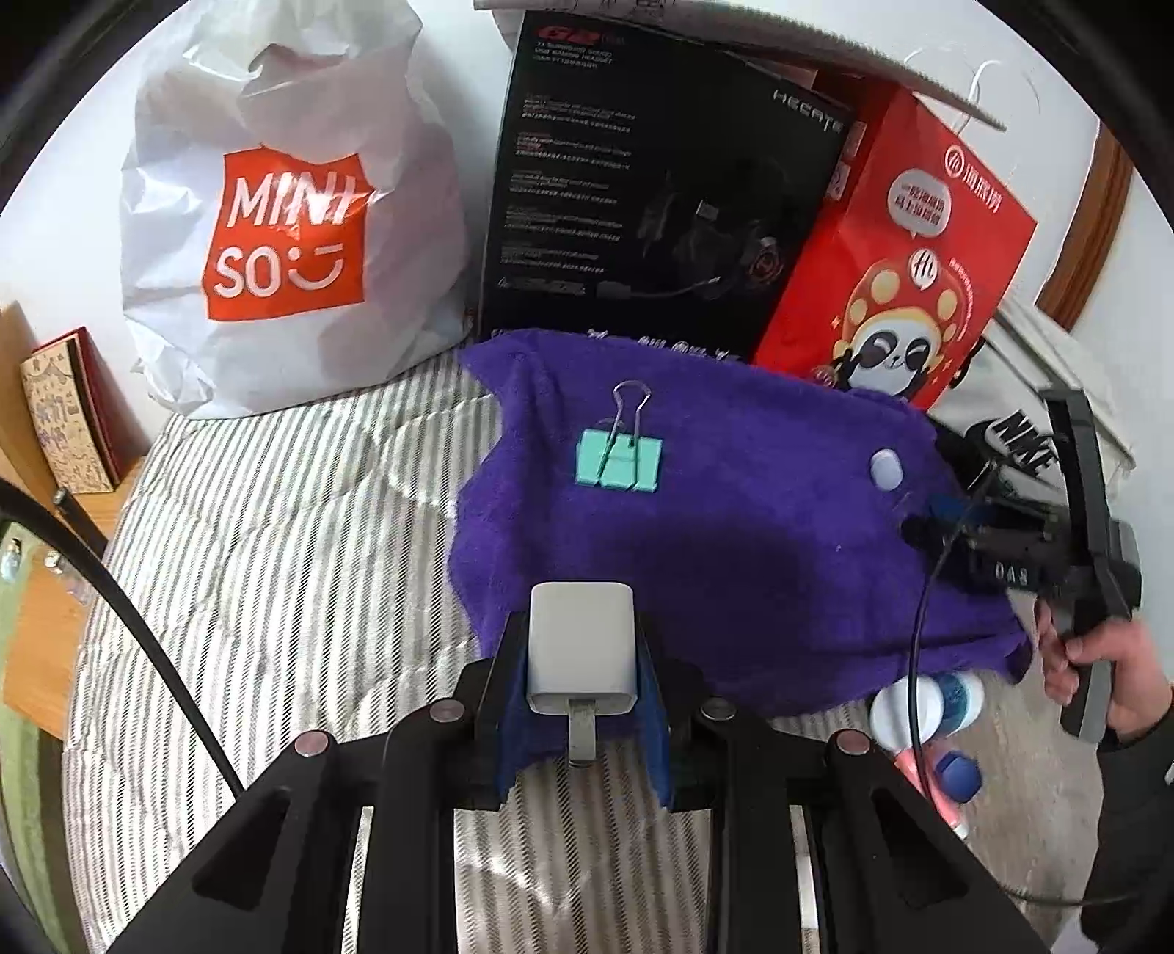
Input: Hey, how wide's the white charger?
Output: around 2.5 centimetres
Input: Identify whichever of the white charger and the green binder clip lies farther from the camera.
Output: the green binder clip
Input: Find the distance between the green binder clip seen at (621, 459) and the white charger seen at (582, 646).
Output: around 14.2 centimetres
